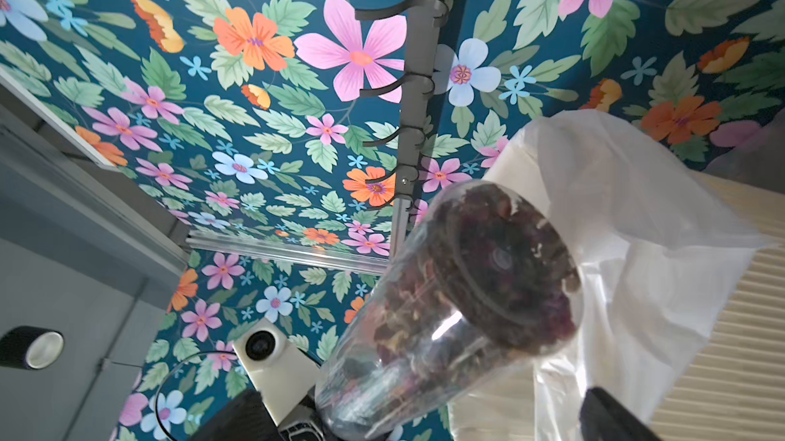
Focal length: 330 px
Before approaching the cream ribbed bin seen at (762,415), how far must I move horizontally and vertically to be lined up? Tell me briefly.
Correction is 7.0 inches right and 2.9 inches down.
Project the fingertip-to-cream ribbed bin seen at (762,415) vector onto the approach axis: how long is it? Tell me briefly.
Still 1.9 inches.
